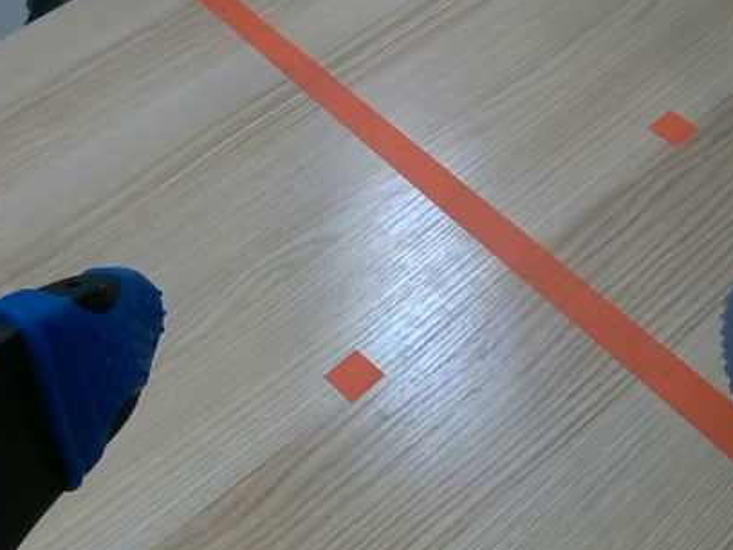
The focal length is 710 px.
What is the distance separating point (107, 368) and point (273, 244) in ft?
0.89

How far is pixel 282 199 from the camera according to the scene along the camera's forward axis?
1.248 ft

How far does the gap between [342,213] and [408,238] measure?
3.9cm

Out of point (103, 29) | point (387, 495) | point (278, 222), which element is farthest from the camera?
point (103, 29)

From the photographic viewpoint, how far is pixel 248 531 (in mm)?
297

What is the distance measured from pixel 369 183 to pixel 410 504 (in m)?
0.17

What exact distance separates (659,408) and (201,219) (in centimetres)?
24.5

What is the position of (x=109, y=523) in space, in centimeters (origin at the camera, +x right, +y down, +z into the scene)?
(-11.1, 10.8, 30.9)

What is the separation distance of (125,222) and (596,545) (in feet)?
0.94

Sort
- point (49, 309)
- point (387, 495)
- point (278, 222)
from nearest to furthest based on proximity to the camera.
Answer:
point (49, 309) → point (387, 495) → point (278, 222)

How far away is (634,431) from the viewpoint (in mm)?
288

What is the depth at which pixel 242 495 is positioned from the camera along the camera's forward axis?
305 millimetres

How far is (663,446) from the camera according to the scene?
0.28m

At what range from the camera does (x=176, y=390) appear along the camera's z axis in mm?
336

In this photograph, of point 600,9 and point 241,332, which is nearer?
point 241,332

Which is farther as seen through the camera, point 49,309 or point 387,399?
point 387,399

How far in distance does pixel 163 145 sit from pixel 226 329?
133mm

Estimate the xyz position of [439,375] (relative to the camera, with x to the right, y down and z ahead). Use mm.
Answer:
(33, 45, 316)

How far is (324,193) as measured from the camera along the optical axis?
37.7cm

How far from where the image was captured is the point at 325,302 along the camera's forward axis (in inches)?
13.57

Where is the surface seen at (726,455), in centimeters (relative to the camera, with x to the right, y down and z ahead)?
(14.3, 7.2, 27.7)

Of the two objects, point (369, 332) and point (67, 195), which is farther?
point (67, 195)

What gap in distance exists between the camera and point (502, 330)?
32.1 centimetres
